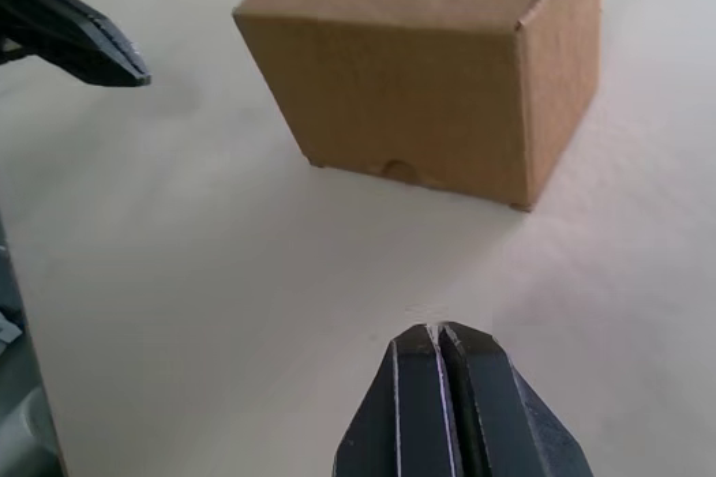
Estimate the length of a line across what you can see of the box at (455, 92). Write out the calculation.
Real size: about 11.5 cm
Opposite edges: (272, 92), (593, 92)
Size in pixels = 593 - 272 = 321 px
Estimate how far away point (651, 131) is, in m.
0.18
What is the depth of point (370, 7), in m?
0.15
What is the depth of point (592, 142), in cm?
18.2
